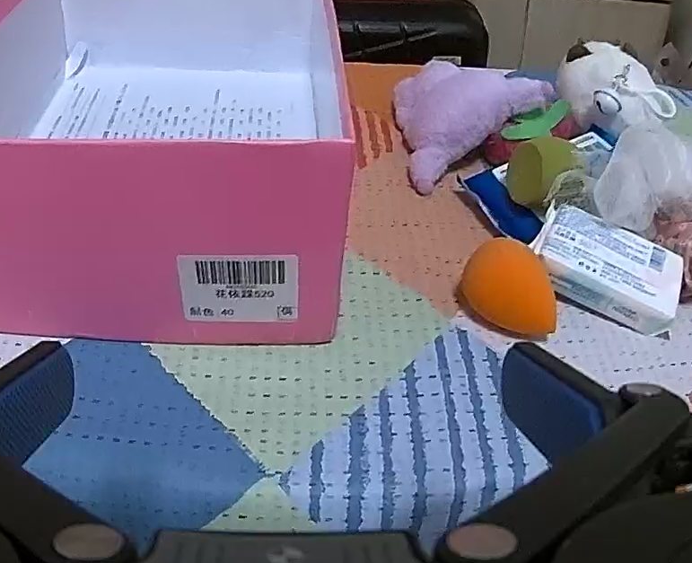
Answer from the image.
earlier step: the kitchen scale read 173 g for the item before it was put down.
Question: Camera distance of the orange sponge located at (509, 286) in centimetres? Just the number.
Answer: 30.8

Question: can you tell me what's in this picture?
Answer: a gripper is reaching over a colorful patterned cloth with an open pink box on the left and a pile of plush toys, packets and an orange sponge on the right.

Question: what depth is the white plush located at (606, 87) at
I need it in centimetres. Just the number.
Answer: 41.0

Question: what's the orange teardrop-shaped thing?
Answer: looks like a makeup sponge

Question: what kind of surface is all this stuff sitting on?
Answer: a colorful patchwork-patterned cloth

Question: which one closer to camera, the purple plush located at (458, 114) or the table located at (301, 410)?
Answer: table

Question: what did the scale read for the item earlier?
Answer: the scale read 173 g.

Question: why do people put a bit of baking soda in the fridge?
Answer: it helps soak up bad smells.

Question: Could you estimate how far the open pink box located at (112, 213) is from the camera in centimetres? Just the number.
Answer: 24.6

